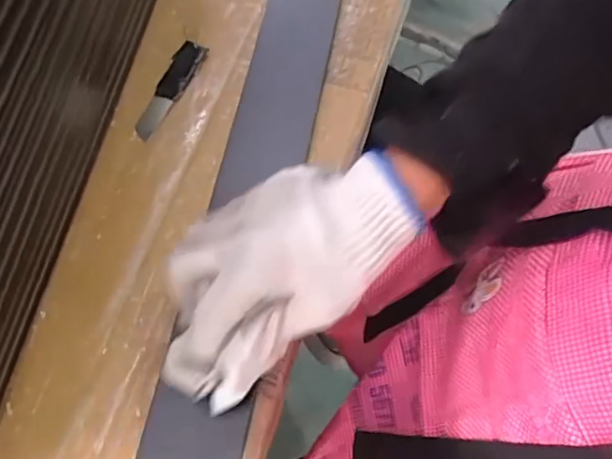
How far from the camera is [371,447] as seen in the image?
0.481 meters

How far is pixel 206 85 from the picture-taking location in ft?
1.499

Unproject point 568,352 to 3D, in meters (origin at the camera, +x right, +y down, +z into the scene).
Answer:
(0.155, 0.074, 0.328)

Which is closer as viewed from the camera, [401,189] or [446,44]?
[401,189]

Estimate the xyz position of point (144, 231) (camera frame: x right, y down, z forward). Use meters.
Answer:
(-0.118, 0.002, 0.388)

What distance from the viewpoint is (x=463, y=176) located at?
0.318 metres

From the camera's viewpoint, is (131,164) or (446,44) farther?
(446,44)

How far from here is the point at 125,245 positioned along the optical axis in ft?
1.249

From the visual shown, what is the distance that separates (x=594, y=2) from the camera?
11.54 inches

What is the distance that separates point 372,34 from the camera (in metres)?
0.487

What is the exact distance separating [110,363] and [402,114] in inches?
9.42

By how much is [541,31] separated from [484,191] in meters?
0.085

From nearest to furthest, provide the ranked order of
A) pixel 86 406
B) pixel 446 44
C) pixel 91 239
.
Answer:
pixel 86 406 → pixel 91 239 → pixel 446 44

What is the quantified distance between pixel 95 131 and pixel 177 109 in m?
0.068

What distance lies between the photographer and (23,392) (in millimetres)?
330

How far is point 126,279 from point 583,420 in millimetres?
299

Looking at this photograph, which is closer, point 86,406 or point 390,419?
point 86,406

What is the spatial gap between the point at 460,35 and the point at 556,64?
150.1 centimetres

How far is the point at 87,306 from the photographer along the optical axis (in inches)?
14.10

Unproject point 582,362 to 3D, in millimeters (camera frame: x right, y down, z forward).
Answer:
(158, 78, 320)

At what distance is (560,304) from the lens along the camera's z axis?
0.343 m

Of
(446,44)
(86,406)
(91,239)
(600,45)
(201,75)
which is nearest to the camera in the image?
(600,45)

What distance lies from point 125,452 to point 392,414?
0.873ft
